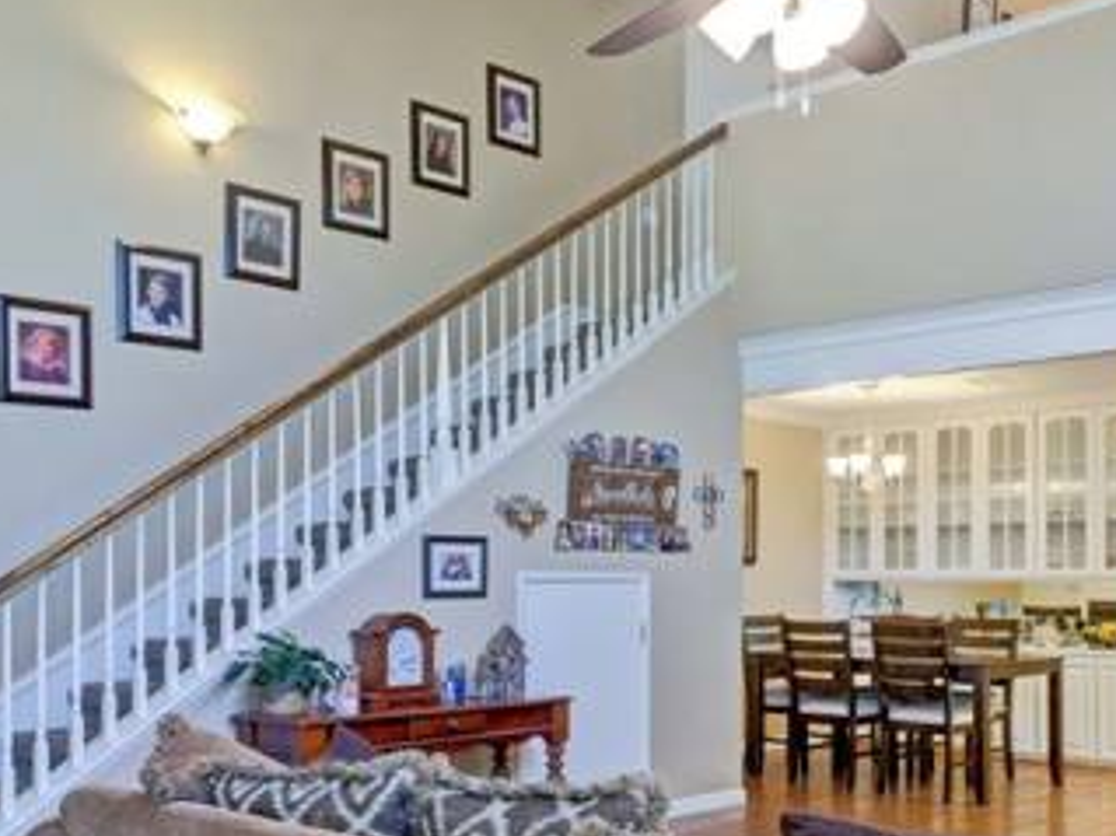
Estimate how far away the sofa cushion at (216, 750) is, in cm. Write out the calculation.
Edges: (156, 723), (283, 768)
Real size ≈ 27.9 cm
Size in pixels = √((283 − 156)² + (768 − 723)²) = 135 px
Focal length ≈ 1370 px
Depth = focal length × real size ÷ size in pixels = 1370 × 27.9 ÷ 135 = 283.1 cm
